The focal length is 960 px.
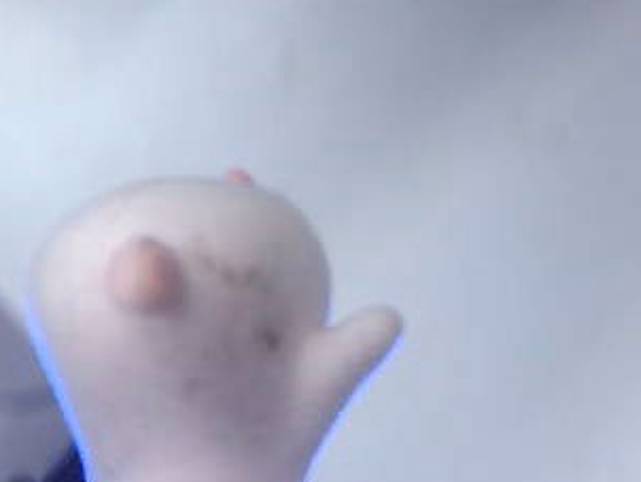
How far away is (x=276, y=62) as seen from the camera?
0.273m

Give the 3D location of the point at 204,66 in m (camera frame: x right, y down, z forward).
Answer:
(-0.034, -0.051, 0.280)

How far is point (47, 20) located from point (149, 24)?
3.5 cm

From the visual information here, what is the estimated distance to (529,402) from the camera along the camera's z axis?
0.256m

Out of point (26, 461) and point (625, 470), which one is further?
point (26, 461)

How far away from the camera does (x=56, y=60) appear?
29.4cm

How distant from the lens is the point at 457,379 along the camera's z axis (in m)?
0.262

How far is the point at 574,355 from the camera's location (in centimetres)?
25.3

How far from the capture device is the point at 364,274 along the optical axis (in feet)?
0.879

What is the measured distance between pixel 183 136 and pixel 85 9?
0.052m

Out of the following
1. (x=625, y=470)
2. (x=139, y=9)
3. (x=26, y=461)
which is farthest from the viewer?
(x=26, y=461)

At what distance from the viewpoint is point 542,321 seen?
0.835 ft

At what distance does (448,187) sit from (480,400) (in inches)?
2.23

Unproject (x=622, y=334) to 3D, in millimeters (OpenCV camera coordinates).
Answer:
(76, 23, 249)

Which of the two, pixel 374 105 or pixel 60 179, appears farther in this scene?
pixel 60 179

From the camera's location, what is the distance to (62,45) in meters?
0.294

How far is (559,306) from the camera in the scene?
253 mm

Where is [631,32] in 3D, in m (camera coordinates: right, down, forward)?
(0.079, -0.053, 0.246)

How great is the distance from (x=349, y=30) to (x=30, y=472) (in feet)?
3.316

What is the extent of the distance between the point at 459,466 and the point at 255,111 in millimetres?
112

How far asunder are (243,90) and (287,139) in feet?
0.065

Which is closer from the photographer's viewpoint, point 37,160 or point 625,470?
point 625,470

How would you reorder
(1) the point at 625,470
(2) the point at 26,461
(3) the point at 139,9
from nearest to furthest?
(1) the point at 625,470, (3) the point at 139,9, (2) the point at 26,461
